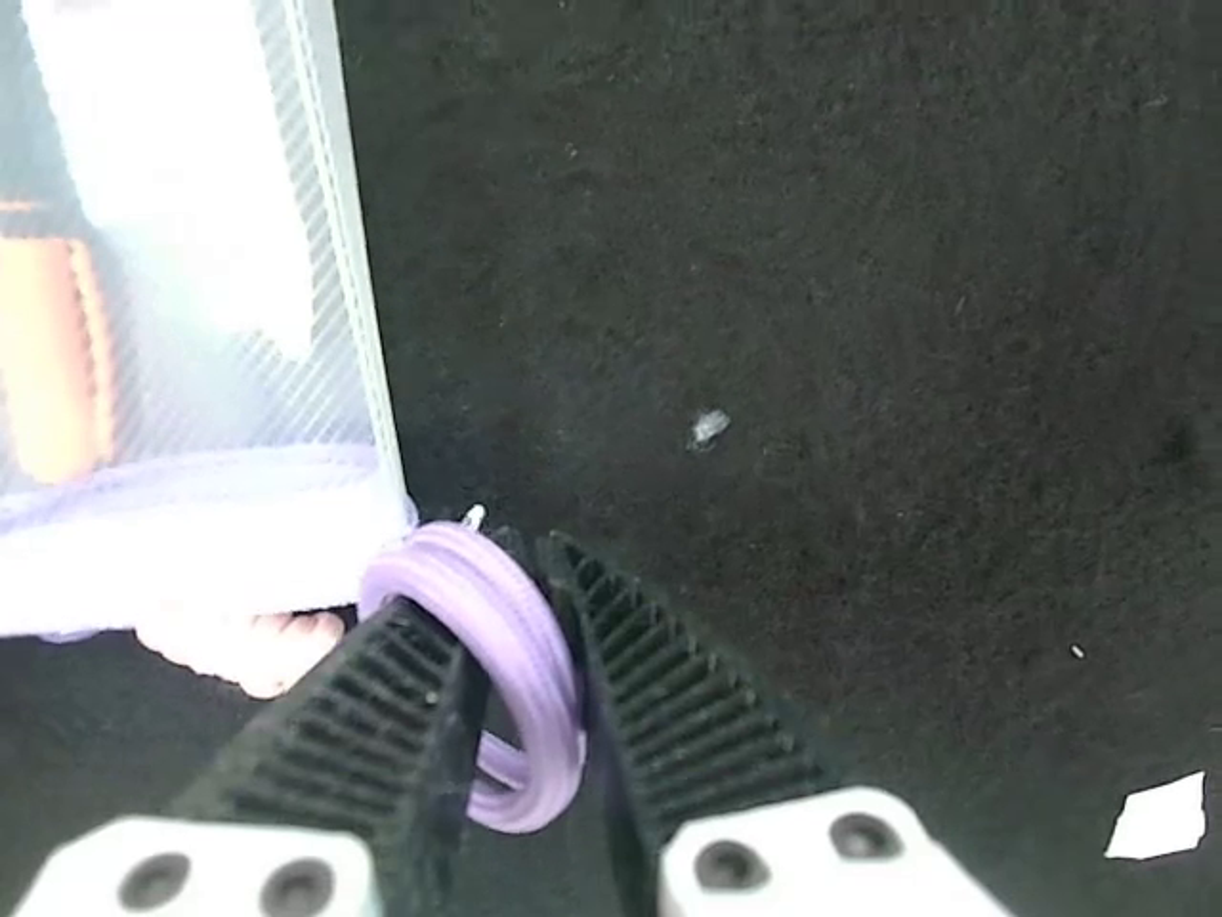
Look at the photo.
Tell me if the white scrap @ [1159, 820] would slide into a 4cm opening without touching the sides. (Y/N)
Y
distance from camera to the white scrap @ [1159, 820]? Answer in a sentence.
Relative to the camera, the white scrap @ [1159, 820] sits at a depth of 8.5in.
